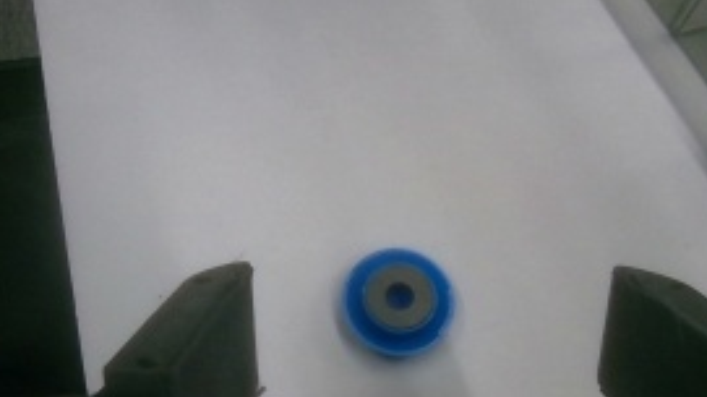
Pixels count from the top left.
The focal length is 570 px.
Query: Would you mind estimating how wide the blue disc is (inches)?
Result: 1.1
